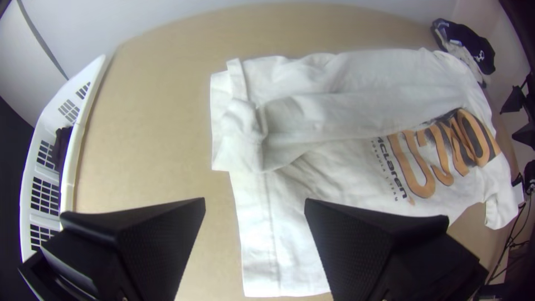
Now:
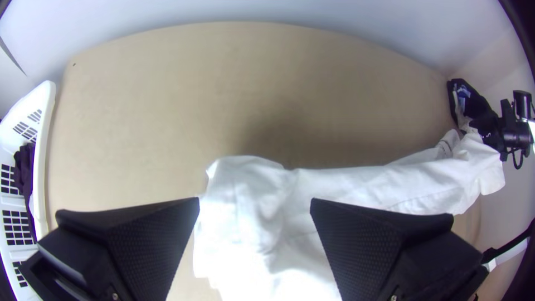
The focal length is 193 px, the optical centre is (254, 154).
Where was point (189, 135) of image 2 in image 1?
[209, 51]
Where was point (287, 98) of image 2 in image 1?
[273, 30]
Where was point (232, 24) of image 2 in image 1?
[233, 8]
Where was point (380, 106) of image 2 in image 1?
[352, 30]
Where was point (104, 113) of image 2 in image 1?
[150, 57]
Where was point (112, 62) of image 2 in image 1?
[154, 37]
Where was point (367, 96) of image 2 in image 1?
[338, 26]
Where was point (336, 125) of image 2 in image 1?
[312, 37]
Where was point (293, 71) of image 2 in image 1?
[276, 19]
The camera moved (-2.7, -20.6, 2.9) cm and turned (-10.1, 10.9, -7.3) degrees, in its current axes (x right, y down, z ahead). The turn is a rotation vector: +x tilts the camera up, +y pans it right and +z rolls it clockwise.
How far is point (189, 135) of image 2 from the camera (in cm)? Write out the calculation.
In image 1: (209, 51)
Lens distortion: too large to triangulate
Depth: about 20.0 cm
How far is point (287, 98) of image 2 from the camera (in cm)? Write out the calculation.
In image 1: (273, 30)
Lens distortion: too large to triangulate
Depth: about 23.2 cm
